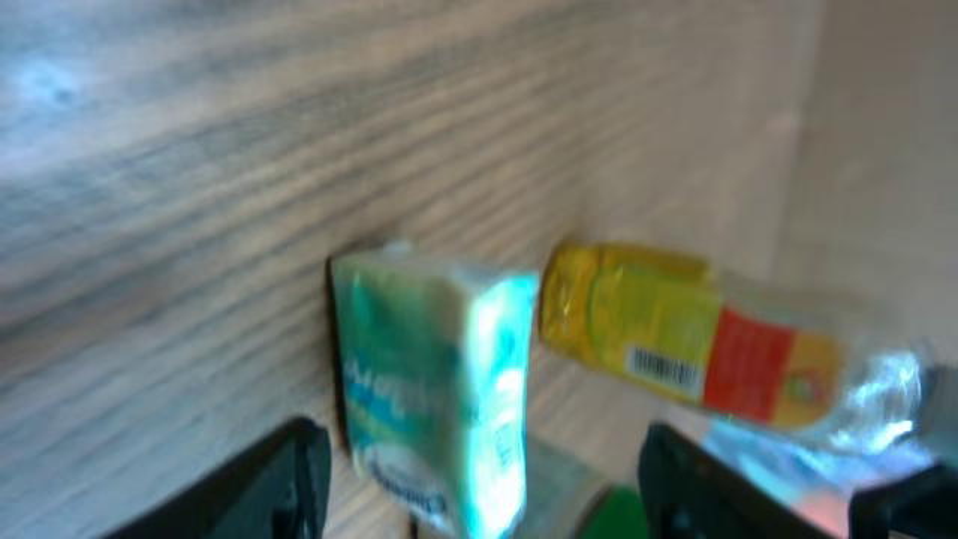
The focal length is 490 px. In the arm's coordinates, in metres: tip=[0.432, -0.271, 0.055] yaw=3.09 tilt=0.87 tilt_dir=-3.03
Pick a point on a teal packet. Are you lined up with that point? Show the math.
Teal packet: at (434, 315)
Spot straight below the gripper: (304, 343)
Offset right in the picture ≈ 0.012 m
Offset up in the picture ≈ 0.016 m
Picture right, in the arm's axes = (cos(yaw), sin(yaw)) = (cos(3.09), sin(3.09)) = (-0.999, 0.052)
Picture up, in the arm's axes = (-sin(yaw), cos(yaw)) = (-0.052, -0.999)
Move = offset right * picture right + offset up * picture up = 0.012 * (-0.999, 0.052) + 0.016 * (-0.052, -0.999) = (-0.013, -0.015) m
Target = tip + move = (0.432, -0.271) + (-0.013, -0.015) = (0.419, -0.286) m
Length of the move = sqrt((-0.013)^2 + (-0.015)^2) = 0.01985 m
Lined up (within 0.02 m)? 0.01985 < 0.02, so yes
